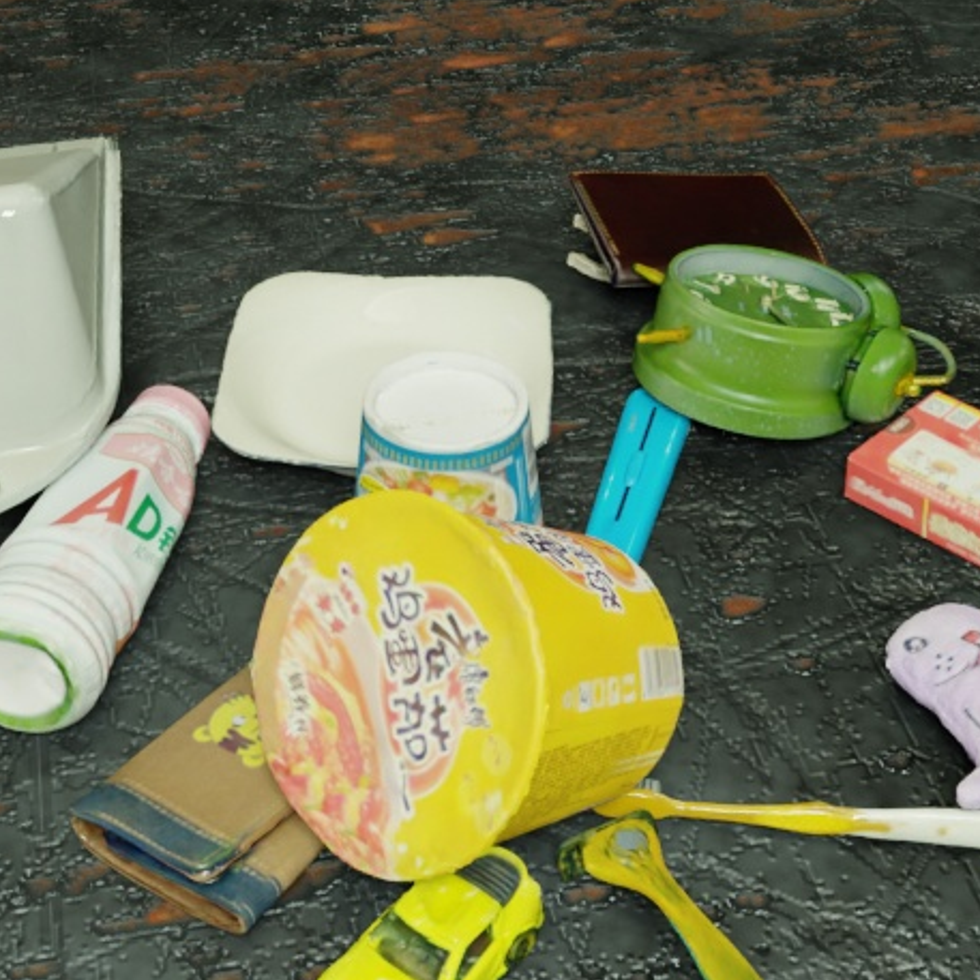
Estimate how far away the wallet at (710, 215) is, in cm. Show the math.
Edge pixels: (570, 253), (822, 251)
Real size ≈ 13.5 cm
Size in pixels = √((822 − 570)² + (253 − 251)²) = 252 px
Focal length ≈ 1970 px
Depth = focal length × real size ÷ size in pixels = 1970 × 13.5 ÷ 252 = 105.5 cm
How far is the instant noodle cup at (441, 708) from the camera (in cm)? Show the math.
Edge pixels: (253, 684), (684, 684)
Real size ≈ 16.1 cm
Size in pixels = 684 − 253 = 431 px
Depth = focal length × real size ÷ size in pixels = 1970 × 16.1 ÷ 431 = 73.6 cm
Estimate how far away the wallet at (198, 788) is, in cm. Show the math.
Edge pixels: (74, 832), (251, 689)
Real size ≈ 8.9 cm
Size in pixels = √((251 − 74)² + (832 − 689)²) = 228 px
Depth = focal length × real size ÷ size in pixels = 1970 × 8.9 ÷ 228 = 76.9 cm
